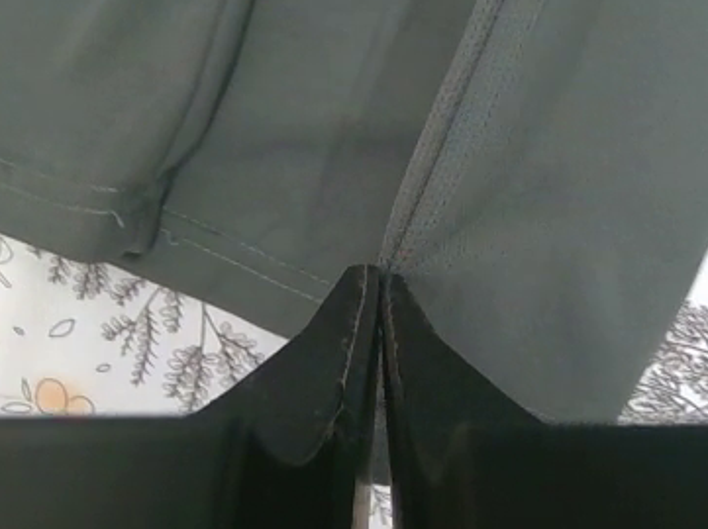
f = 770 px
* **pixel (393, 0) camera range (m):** 0.199
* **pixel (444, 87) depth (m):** 0.196
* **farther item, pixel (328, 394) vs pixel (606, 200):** pixel (606, 200)
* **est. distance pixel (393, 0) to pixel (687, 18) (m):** 0.076
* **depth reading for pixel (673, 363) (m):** 0.214
